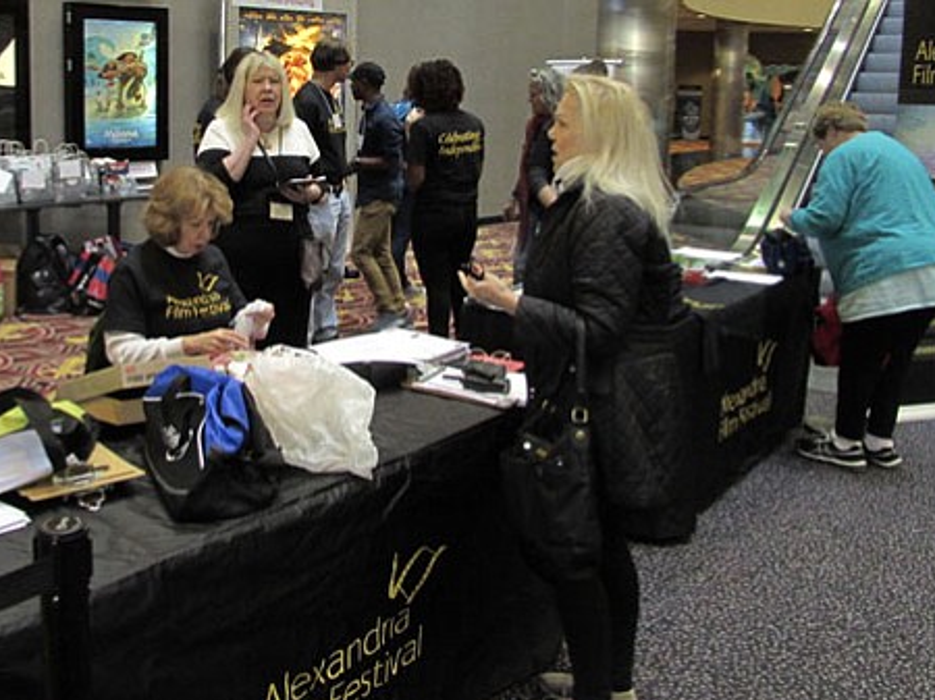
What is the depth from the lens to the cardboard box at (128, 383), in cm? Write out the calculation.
Opposite edges: (57, 389), (213, 365)
Actual span across the line of sight ≈ 30.4 cm
Span in the image = sqrt((213 - 57)^2 + (389 - 365)^2) = 158 px
Focal length ≈ 1210 px
Depth = focal length * actual span / span in the image = 1210 * 30.4 / 158 = 232.8 cm
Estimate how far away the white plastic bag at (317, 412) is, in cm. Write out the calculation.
Opposite edges: (249, 391), (375, 391)
Actual span across the line of sight ≈ 23.9 cm
Span in the image = 375 - 249 = 126 px
Depth = focal length * actual span / span in the image = 1210 * 23.9 / 126 = 229.5 cm
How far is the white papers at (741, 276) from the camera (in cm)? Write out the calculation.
Opposite edges: (708, 274), (782, 280)
Actual span across the line of sight ≈ 29.3 cm
Span in the image = sqrt((782 - 708)^2 + (280 - 274)^2) = 74 px
Depth = focal length * actual span / span in the image = 1210 * 29.3 / 74 = 479.1 cm
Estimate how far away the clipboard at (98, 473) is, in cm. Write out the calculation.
Opposite edges: (19, 494), (128, 460)
Actual span across the line of sight ≈ 19.3 cm
Span in the image = sqrt((128 - 19)^2 + (494 - 460)^2) = 114 px
Depth = focal length * actual span / span in the image = 1210 * 19.3 / 114 = 204.9 cm
